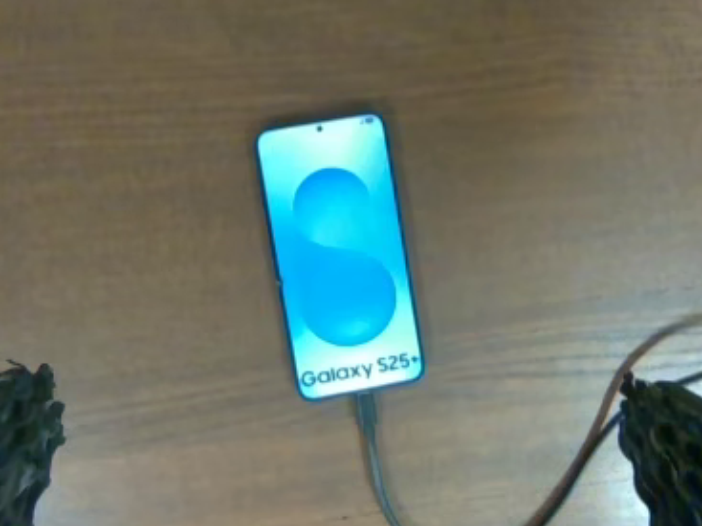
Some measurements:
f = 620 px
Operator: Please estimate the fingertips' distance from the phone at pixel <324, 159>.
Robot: From the fingertips, the distance to the phone at pixel <324, 159> comes to 0.263 m.
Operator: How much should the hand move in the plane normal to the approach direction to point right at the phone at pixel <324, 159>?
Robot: To line the gripper up with the phone at pixel <324, 159> in its own frame, it should move 0.016 m to the left and 0.068 m down.
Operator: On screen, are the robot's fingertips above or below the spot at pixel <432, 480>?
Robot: In the photo, the robot's fingertips are above the spot at pixel <432, 480>.
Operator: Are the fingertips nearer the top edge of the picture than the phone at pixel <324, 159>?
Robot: No.
